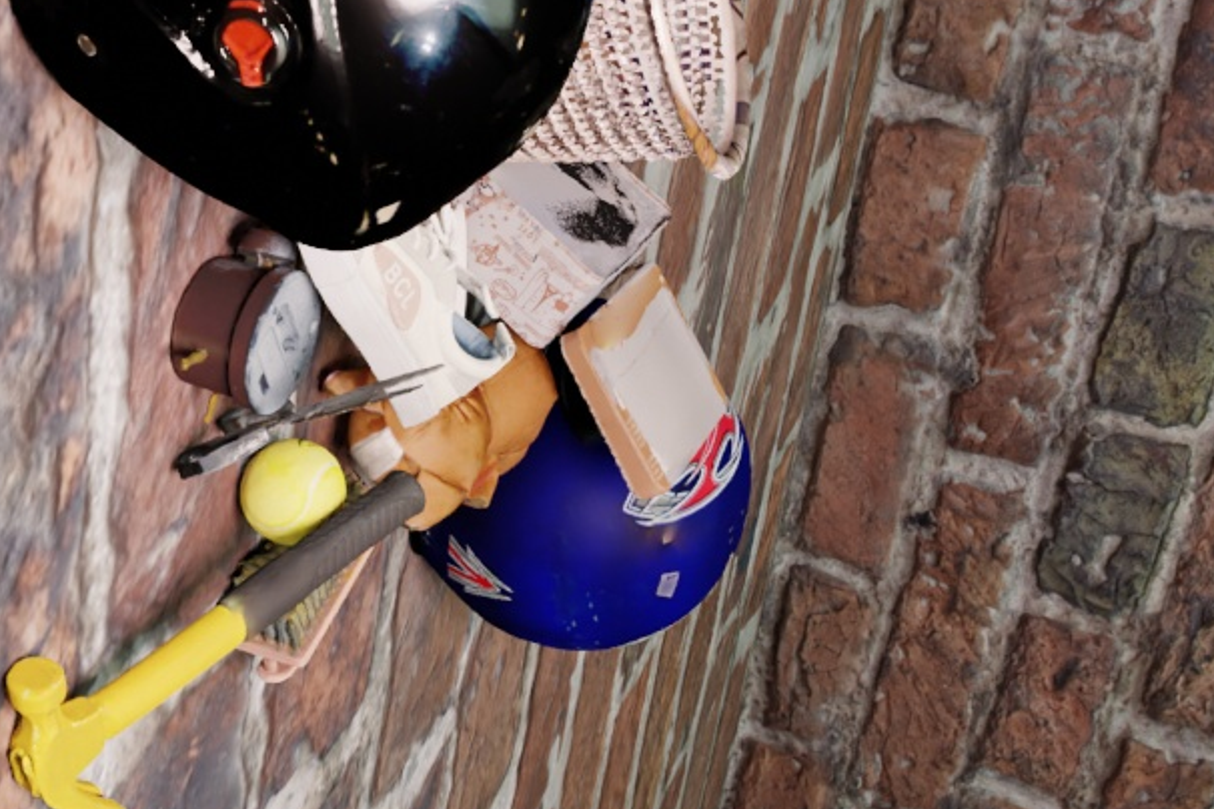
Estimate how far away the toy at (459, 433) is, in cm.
127.2
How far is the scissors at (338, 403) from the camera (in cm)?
101.7
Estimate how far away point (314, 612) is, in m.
1.17
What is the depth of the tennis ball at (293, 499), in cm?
113.1
